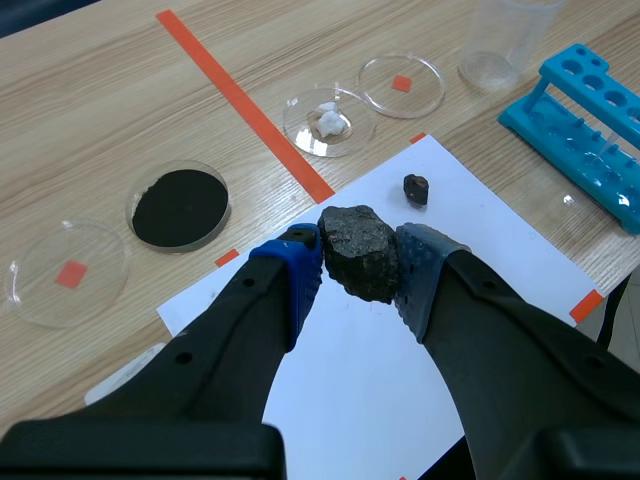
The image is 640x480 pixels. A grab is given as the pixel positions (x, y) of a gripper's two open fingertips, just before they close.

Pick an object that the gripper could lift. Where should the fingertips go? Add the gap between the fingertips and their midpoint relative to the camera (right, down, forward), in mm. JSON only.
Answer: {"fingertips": [[388, 186], [441, 198]], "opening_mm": 48, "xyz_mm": [80, -48, 345]}

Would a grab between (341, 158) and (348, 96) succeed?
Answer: No

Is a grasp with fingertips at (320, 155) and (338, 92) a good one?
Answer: Yes

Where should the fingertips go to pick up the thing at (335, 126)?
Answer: [[291, 127], [367, 120]]

